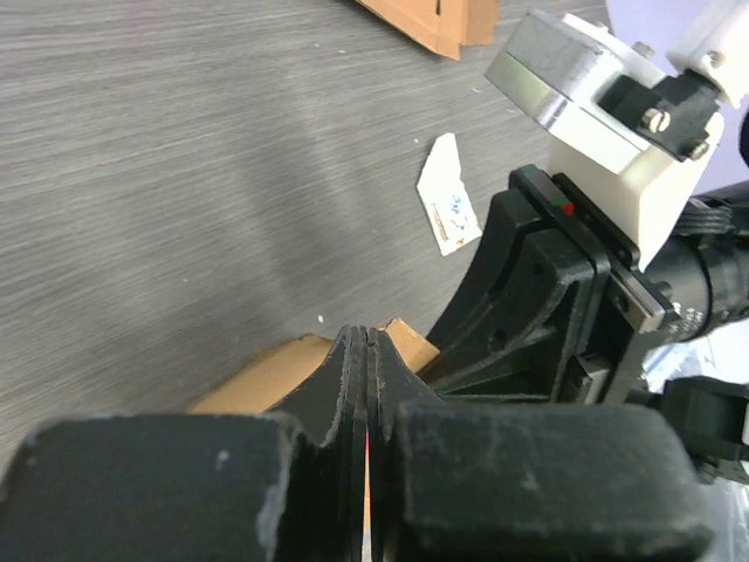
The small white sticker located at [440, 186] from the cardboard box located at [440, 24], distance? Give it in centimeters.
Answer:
around 14.4 centimeters
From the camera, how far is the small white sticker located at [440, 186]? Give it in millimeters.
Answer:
around 397 millimeters
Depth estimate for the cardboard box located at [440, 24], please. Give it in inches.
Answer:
around 15.8 inches
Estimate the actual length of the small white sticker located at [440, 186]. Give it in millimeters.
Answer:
around 89 millimeters
